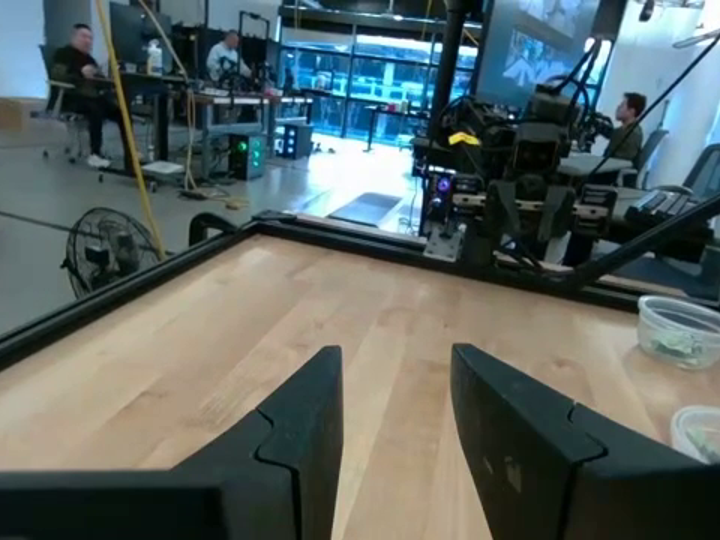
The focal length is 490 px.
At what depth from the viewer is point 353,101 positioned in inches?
193.70

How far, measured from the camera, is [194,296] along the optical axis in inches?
21.92

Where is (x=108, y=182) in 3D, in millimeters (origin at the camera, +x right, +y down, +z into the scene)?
(-2324, -810, 4420)

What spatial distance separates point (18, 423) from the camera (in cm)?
32.8

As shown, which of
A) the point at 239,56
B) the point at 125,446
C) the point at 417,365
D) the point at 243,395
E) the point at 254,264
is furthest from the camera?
the point at 239,56

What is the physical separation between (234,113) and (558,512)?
5193mm

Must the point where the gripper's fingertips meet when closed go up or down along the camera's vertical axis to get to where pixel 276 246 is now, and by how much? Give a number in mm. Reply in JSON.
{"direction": "up", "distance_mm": 57}

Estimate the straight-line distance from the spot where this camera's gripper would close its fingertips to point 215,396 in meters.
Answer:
0.319

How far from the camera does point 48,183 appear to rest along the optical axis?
4.069 metres

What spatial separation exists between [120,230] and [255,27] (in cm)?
384.4

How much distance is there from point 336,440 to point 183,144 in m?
5.232

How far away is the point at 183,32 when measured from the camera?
439.7cm

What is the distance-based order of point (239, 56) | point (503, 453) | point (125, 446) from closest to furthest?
point (503, 453) → point (125, 446) → point (239, 56)

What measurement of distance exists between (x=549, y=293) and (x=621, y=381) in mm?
236

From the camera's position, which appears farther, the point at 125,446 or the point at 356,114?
the point at 356,114

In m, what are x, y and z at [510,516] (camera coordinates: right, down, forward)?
(0.024, 0.039, 0.077)

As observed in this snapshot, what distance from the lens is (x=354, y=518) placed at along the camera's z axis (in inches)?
11.64

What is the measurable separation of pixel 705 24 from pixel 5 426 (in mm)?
5794

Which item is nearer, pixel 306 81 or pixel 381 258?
pixel 381 258

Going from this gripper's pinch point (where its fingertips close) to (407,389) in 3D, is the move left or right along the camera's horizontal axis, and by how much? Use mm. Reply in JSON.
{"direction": "right", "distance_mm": 35}

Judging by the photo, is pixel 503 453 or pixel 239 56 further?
pixel 239 56

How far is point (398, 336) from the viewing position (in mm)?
535

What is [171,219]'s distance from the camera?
363.8 centimetres

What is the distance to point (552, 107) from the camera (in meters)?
0.574

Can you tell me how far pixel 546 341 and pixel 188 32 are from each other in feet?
15.743

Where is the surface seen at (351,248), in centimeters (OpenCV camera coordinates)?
(-1.4, -3.5, 79.1)

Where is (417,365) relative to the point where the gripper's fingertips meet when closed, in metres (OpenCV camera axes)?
(0.049, 0.075, 0.375)
